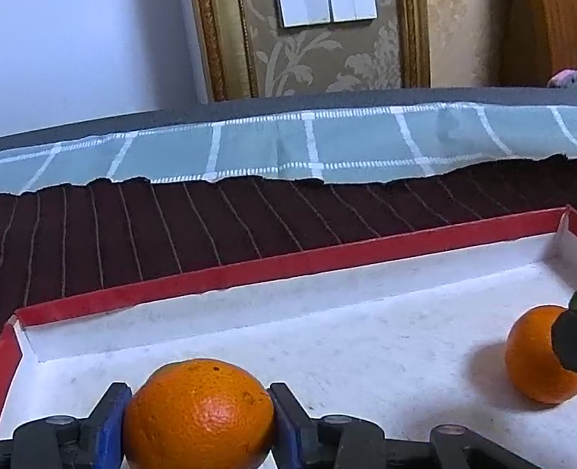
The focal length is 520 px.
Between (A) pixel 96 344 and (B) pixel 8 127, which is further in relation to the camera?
(B) pixel 8 127

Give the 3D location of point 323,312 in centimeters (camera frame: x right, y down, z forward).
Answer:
(1.8, 3.9, 26.0)

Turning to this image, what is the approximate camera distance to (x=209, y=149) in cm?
46.8

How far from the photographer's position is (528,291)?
0.867 ft

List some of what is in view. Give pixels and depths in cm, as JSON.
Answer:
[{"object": "smaller orange", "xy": [540, 356], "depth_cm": 19.0}, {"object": "red-rimmed white tray", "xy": [273, 269], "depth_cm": 24.9}]

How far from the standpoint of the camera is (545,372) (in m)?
0.189

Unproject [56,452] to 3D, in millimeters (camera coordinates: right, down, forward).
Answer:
(-40, 39, 81)

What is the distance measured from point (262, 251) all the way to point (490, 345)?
0.144 meters

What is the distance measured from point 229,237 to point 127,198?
0.358ft

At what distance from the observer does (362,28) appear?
2.713ft

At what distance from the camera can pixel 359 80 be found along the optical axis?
0.867 metres

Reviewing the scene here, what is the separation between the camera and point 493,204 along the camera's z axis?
0.347 m

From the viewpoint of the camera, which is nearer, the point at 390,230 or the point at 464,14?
the point at 390,230

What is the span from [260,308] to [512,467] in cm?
18.2

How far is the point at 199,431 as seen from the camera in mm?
112

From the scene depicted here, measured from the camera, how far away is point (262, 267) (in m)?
0.247

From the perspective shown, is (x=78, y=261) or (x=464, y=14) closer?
(x=78, y=261)

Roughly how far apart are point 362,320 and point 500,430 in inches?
3.53
